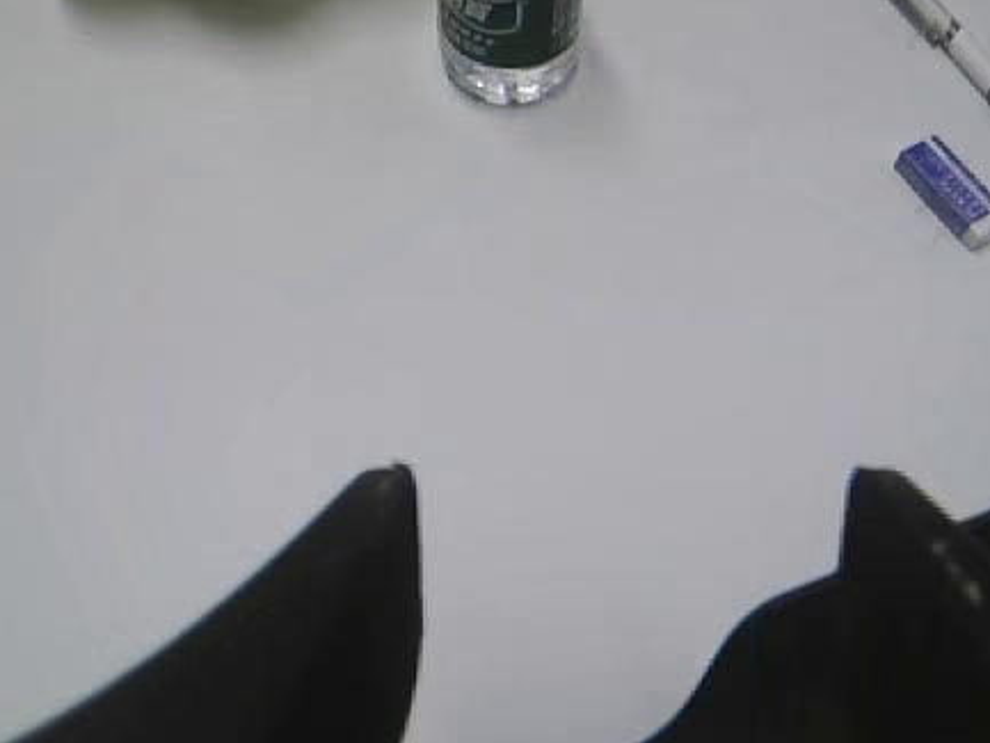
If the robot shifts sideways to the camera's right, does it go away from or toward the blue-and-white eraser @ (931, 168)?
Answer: toward
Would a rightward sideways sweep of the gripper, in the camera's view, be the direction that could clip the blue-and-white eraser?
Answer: yes
